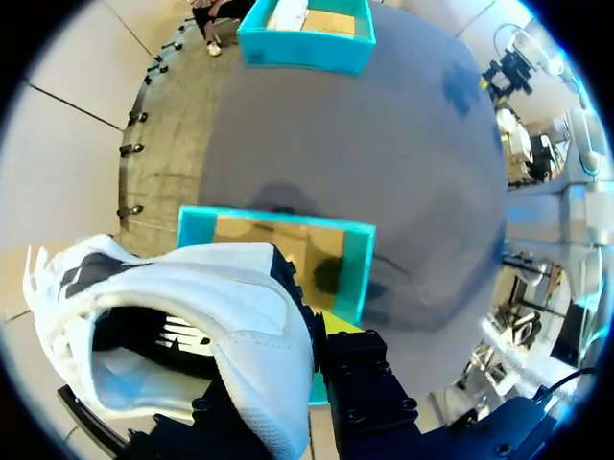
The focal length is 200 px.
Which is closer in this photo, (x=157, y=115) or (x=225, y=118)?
(x=225, y=118)

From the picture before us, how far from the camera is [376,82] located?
0.411m

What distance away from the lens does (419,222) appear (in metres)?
0.443

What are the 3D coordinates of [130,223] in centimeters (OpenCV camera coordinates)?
(-131.7, -8.2, 111.1)

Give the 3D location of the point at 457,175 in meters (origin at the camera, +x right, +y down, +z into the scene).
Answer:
(0.433, -0.168, 0.442)

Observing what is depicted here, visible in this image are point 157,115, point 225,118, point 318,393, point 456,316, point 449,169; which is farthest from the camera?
point 157,115

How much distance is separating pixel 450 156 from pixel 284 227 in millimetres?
501

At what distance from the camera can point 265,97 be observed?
39.8cm

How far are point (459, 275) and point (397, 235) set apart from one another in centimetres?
26.7

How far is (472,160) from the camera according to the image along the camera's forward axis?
44.4 centimetres

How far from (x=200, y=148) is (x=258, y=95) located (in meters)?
0.961

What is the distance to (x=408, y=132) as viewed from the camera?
425mm

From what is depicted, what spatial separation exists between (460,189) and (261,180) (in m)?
0.541

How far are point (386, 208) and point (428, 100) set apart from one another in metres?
0.389

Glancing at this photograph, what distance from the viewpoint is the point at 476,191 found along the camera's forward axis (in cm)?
45.0

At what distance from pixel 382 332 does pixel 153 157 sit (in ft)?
5.482

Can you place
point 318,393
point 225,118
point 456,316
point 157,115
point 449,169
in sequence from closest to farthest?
point 318,393, point 225,118, point 449,169, point 456,316, point 157,115

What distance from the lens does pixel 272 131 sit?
0.407m

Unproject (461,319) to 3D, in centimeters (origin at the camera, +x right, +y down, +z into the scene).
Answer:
(52.1, 28.3, 48.0)

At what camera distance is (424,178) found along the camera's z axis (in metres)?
0.436

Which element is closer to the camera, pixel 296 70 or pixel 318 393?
pixel 318 393

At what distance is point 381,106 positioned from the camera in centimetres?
41.7
